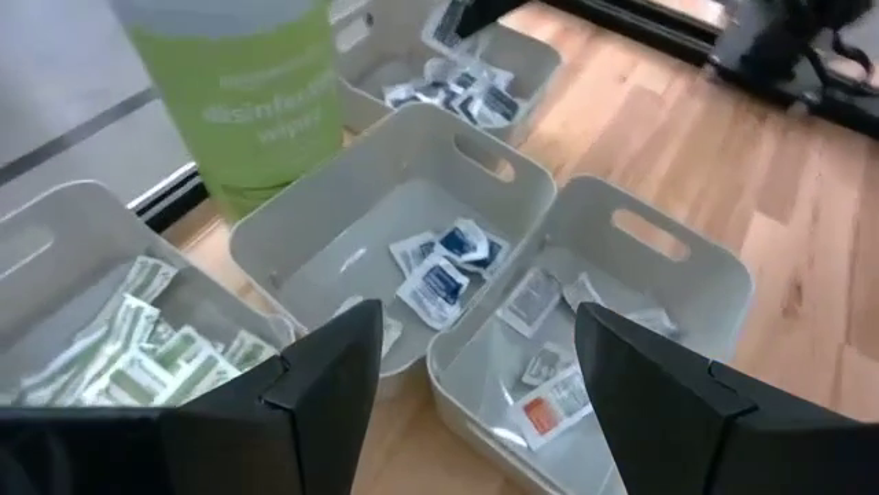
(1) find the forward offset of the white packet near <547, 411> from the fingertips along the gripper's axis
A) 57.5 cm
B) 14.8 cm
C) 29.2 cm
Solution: B
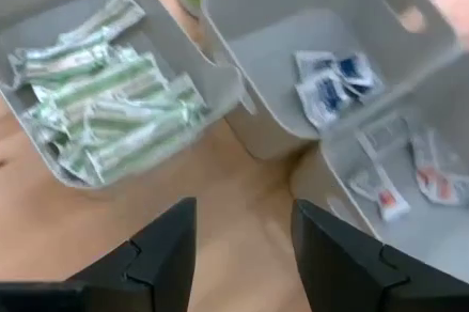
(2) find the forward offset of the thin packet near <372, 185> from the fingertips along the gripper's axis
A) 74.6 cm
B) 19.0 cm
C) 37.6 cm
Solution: B
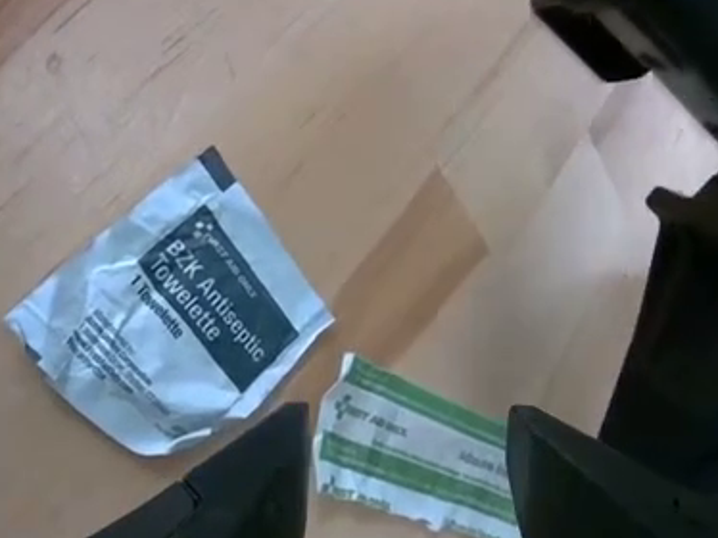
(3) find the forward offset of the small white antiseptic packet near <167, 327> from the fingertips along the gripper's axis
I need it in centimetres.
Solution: 2.1 cm
